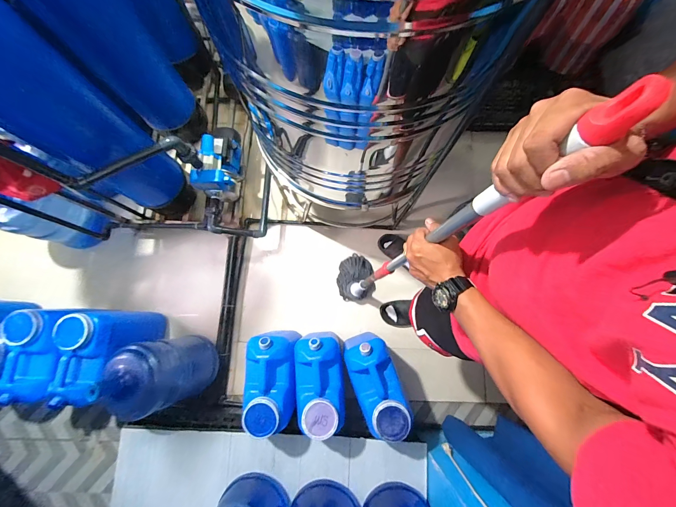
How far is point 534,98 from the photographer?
1491mm

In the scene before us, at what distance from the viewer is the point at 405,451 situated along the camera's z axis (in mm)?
1095

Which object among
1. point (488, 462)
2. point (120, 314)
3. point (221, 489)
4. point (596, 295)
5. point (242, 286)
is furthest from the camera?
point (242, 286)

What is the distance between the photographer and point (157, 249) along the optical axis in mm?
1446

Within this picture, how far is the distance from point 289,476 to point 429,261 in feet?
3.422

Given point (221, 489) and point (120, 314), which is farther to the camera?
point (120, 314)

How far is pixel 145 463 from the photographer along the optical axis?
1091mm

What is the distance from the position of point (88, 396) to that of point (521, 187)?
4.011 ft

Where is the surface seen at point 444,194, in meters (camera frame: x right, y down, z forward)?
(0.618, -0.341, 1.652)

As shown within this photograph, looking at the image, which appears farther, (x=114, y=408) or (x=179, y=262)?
(x=179, y=262)

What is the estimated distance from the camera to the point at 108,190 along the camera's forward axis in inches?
42.96

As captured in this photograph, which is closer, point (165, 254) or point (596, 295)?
point (596, 295)

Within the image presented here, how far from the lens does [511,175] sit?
0.271 m

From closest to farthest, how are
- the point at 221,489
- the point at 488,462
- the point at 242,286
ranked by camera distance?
the point at 488,462 → the point at 221,489 → the point at 242,286

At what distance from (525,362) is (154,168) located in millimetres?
1395

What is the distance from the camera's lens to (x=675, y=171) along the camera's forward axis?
24.5 centimetres

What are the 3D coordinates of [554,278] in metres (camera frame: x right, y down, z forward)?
(0.245, 0.029, 0.323)

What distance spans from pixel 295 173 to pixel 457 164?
1052 mm

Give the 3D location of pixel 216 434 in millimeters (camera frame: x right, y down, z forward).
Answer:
(-471, 702, 1106)

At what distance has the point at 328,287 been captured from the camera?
1491 millimetres

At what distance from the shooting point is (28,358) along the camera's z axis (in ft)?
3.218

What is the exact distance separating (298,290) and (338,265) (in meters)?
0.264

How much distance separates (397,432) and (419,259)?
690 millimetres
